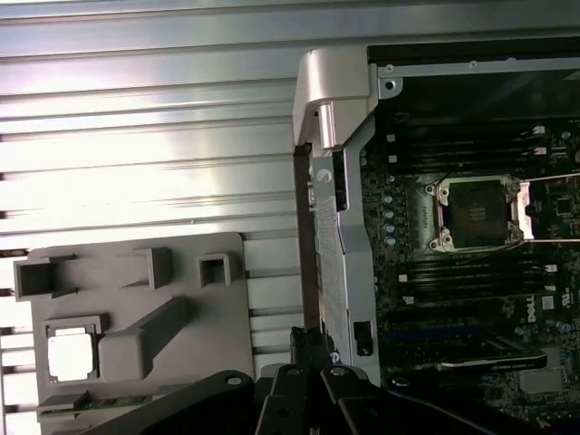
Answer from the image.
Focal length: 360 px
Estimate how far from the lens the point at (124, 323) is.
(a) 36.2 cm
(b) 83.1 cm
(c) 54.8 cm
a
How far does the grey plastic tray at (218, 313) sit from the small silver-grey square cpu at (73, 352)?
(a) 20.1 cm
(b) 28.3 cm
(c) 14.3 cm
c
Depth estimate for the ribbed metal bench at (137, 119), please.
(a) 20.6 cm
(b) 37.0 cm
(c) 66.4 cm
b
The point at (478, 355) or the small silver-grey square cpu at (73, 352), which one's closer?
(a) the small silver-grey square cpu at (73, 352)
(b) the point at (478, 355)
b
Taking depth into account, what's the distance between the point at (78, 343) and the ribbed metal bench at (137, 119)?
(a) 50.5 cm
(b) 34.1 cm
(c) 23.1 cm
c
